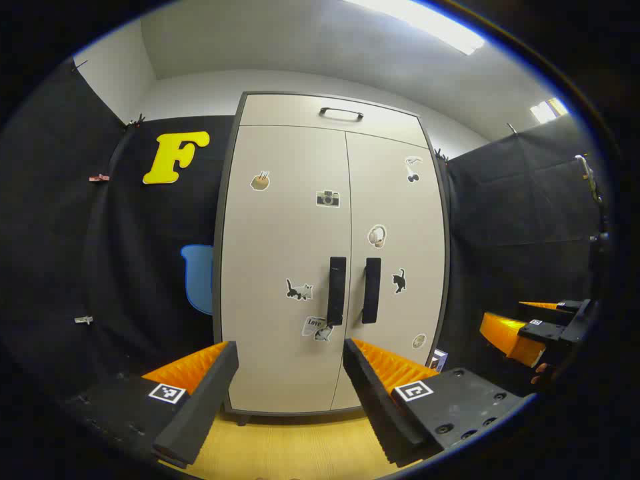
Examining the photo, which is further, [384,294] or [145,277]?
[145,277]

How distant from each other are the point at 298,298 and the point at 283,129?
0.422m

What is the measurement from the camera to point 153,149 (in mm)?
666

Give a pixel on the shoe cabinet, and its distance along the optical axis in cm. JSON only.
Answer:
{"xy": [289, 267], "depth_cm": 39.8}

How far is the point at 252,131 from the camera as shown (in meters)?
0.415

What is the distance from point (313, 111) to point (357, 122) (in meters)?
0.118

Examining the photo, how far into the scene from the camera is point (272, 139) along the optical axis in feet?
1.380

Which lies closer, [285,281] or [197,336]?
[285,281]

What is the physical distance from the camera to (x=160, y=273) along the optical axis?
2.119 ft

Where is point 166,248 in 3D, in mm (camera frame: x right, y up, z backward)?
(-584, -35, -663)

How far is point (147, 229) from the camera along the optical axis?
25.20 inches

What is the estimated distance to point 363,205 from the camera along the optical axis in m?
0.440

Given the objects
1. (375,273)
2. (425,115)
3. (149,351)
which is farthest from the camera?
(425,115)

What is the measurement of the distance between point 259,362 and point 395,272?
36.8 centimetres

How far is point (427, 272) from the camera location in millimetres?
458

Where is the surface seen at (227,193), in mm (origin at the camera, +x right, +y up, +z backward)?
(-184, 107, -389)

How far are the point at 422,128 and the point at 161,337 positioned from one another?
1.293 metres

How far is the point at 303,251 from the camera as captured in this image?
406 mm

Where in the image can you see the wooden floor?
(289,447)
